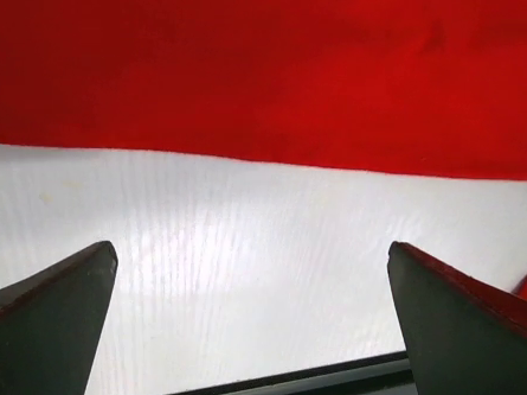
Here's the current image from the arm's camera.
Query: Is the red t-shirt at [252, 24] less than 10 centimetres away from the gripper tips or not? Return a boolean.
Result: true
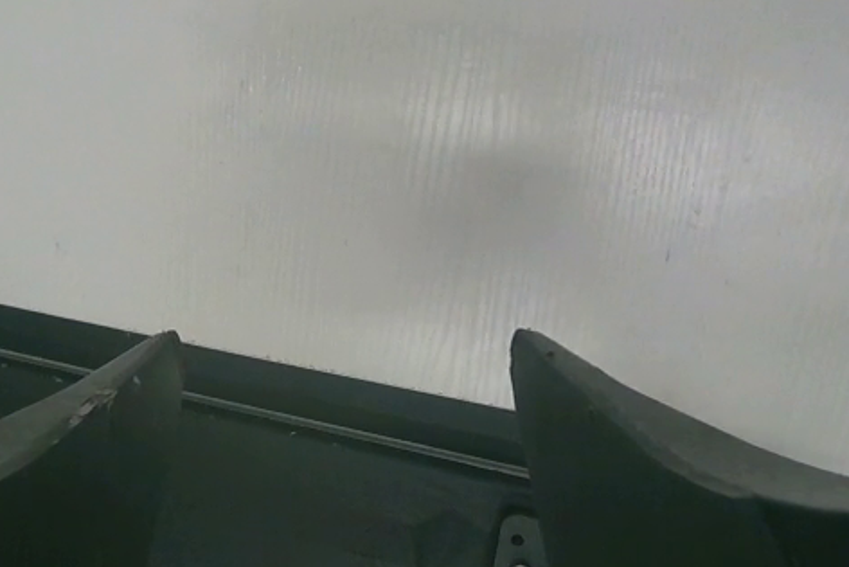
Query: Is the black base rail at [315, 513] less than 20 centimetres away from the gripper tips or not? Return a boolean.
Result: false
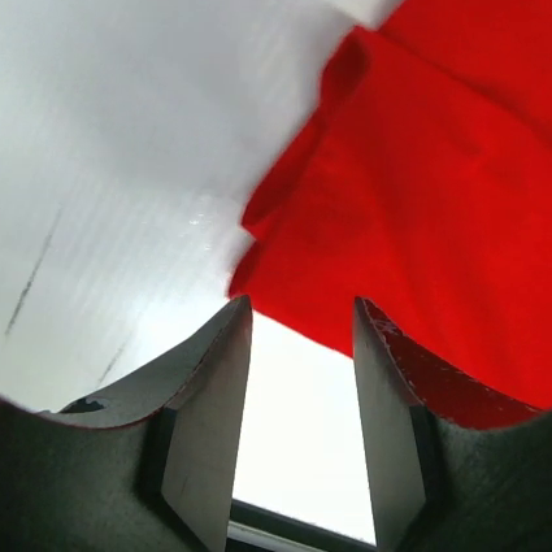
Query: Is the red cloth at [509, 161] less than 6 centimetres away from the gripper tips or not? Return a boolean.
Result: false
